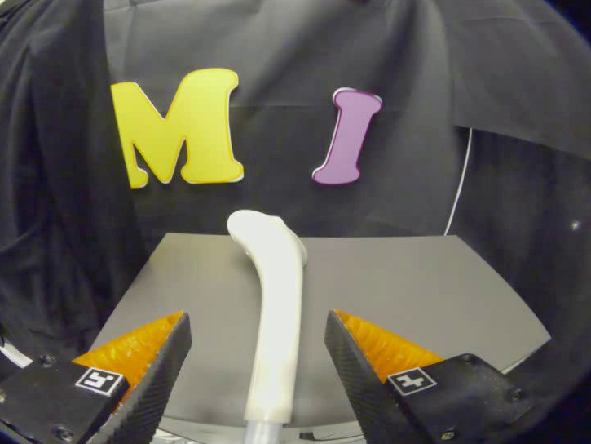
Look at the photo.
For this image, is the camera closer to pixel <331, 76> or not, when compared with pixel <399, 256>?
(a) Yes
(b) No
(b) No
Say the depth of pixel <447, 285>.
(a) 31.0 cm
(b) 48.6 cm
(a) 31.0 cm
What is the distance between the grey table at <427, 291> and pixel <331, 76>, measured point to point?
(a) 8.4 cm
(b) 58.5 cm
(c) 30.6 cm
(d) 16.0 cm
(b) 58.5 cm
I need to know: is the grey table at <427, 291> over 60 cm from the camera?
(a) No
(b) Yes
(a) No
